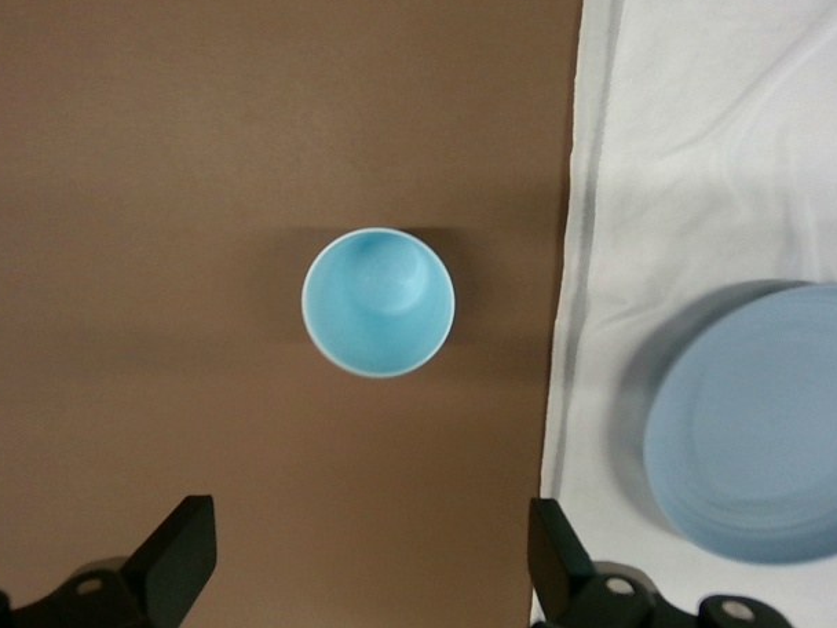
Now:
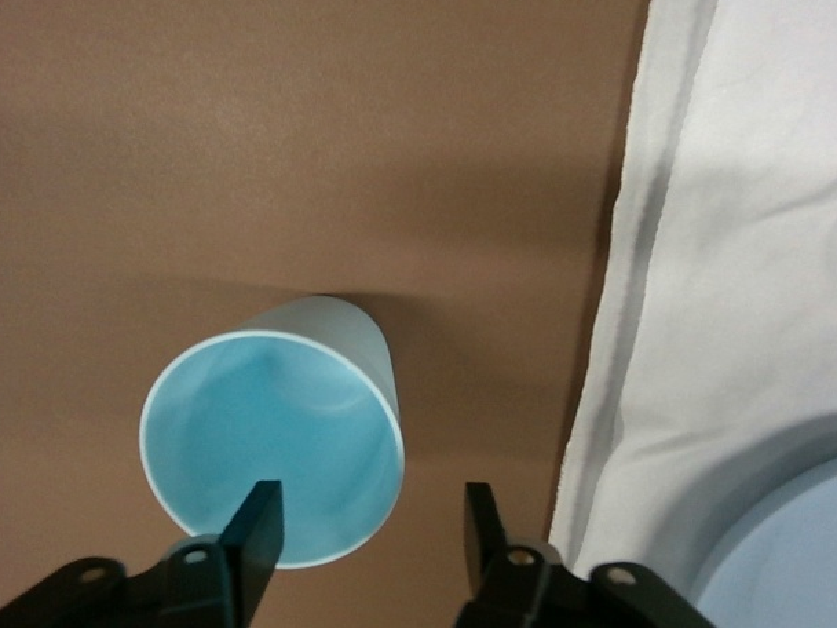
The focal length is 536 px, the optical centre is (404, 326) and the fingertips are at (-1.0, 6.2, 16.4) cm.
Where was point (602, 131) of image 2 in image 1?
[558, 111]
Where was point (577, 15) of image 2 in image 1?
[536, 40]
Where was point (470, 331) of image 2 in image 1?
[484, 248]
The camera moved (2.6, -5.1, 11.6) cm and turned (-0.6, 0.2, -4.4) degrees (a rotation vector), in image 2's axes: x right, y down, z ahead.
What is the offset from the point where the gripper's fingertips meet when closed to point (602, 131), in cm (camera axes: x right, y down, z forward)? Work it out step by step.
In image 1: (558, 111)
Lens distortion: small
Without the rotation = (558, 111) rotated by (0.6, -0.2, 4.4) degrees = (573, 117)
Shift in x = 573 - 602 = -29 px
Pixels from centre = 573 - 404 = 169 px
Depth = (focal length * move right - pixels from centre * move ahead) / shift = (536 * 2.6 - 169 * 11.6) / (-29) = (1393.6 - 1960.4) / (-29) = -566.8 / (-29) = 19.5 cm
Right of the camera = (x - centre x) * depth / focal length = (602 - 404) * 19.5 / 536 = 7.2 cm
Down from the camera = (y - centre y) * depth / focal length = (131 - 326) * 19.5 / 536 = -7.1 cm
Offset = (right, down, depth) - fingertips = (7.2, -7.1, 19.5) - (-1.0, 6.2, 16.4) = (8.2, -13.3, 3.1) cm
If I closed now, would that point be between the fingertips? no
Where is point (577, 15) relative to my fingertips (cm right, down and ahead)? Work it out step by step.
In image 1: (536, 40)
Lens distortion: small
Without the rotation = (536, 40) rotated by (0.6, -0.2, 4.4) degrees = (557, 44)
Shift in y = 44 - 15 = 29 px
Pixels from centre = 44 - 326 = -282 px
Depth = (focal length * move down - pixels from centre * move ahead) / shift = (536 * (-5.1) - (-282) * 11.6) / 29 = (-2733.6 - (-3271.2)) / 29 = 537.6 / 29 = 18.5 cm
Right of the camera = (x - centre x) * depth / focal length = (577 - 404) * 18.5 / 536 = 6.0 cm
Down from the camera = (y - centre y) * depth / focal length = (15 - 326) * 18.5 / 536 = -10.7 cm
Offset = (right, down, depth) - fingertips = (6.0, -10.7, 18.5) - (-1.0, 6.2, 16.4) = (7.0, -16.9, 2.1) cm
If I closed now, would that point be between the fingertips? no
